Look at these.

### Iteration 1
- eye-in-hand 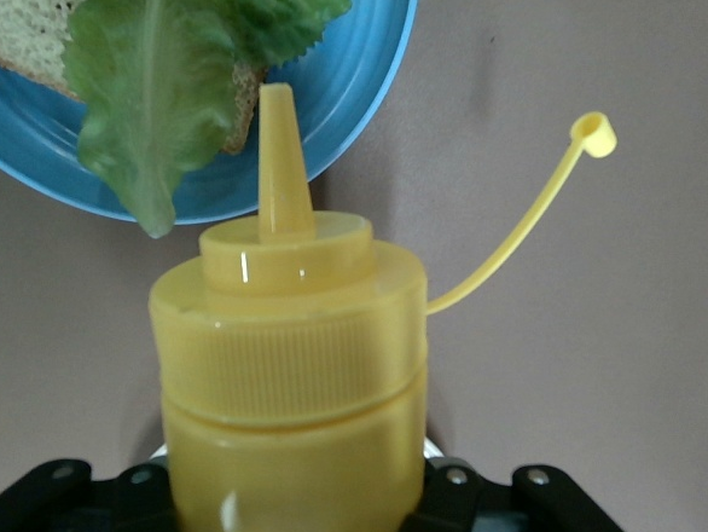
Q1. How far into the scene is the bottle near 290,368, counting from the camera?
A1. 3.0 inches

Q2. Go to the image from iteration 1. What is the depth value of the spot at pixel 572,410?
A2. 11.3 inches


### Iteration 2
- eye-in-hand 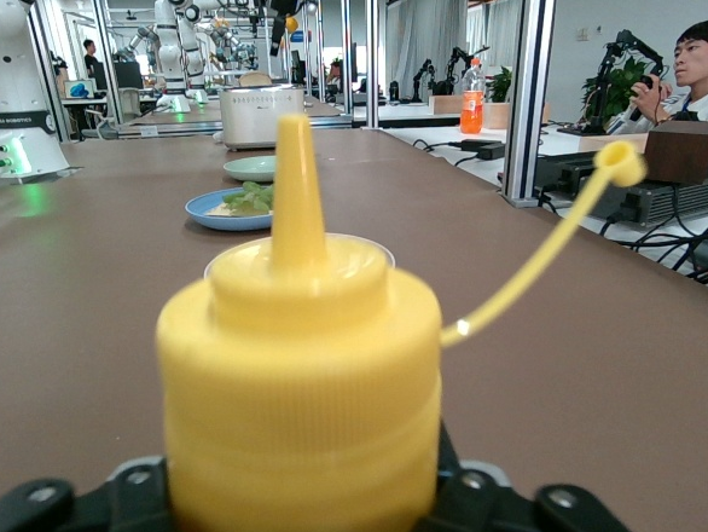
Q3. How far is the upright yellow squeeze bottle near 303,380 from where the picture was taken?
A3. 3.2 inches

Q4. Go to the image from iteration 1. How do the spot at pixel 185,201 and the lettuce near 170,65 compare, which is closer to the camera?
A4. the lettuce near 170,65

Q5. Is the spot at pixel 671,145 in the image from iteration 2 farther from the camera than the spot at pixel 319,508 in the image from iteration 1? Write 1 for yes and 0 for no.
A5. 1

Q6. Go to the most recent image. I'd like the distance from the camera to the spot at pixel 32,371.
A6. 14.3 inches

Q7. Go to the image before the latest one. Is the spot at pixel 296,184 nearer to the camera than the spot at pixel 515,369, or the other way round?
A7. the spot at pixel 296,184

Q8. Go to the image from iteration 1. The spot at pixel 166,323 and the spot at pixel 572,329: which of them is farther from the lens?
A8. the spot at pixel 572,329

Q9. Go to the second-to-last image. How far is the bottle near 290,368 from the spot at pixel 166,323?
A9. 0.9 inches

